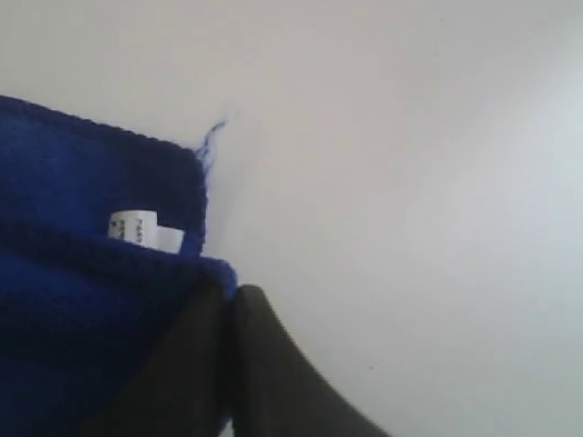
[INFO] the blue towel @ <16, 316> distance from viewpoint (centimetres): 13.0
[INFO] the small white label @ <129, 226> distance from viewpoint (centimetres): 14.7
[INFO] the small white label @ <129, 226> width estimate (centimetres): 1.3
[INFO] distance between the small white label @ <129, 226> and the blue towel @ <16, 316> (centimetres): 3.5
